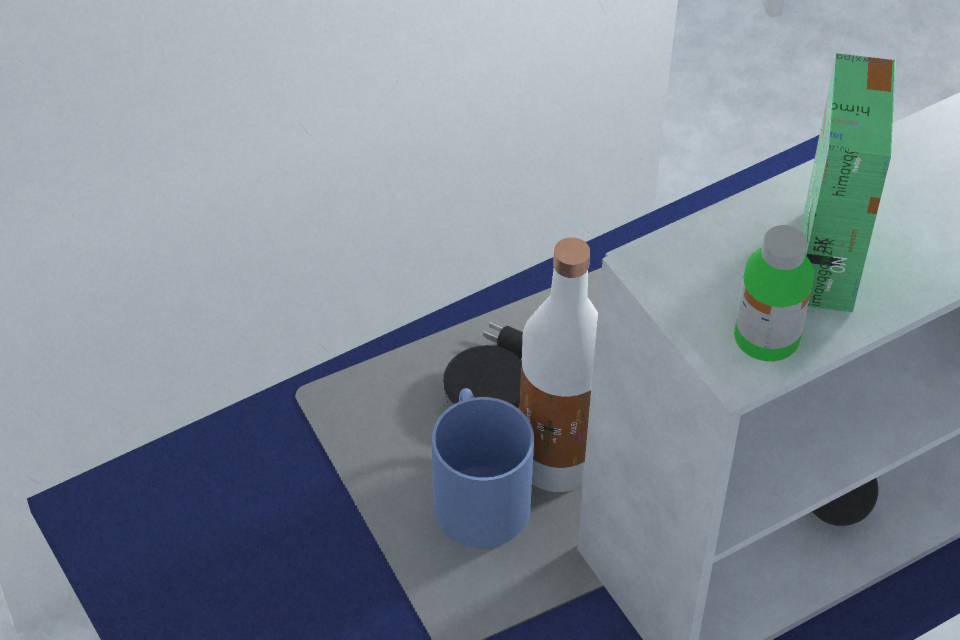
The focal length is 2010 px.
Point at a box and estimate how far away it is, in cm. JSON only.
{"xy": [848, 177], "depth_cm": 137.6}
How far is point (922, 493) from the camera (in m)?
1.865
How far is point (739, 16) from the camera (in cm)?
328.6
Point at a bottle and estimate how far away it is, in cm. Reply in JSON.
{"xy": [560, 371], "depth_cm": 173.0}
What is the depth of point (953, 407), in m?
1.680
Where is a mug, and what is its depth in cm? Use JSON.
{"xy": [482, 452], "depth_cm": 186.8}
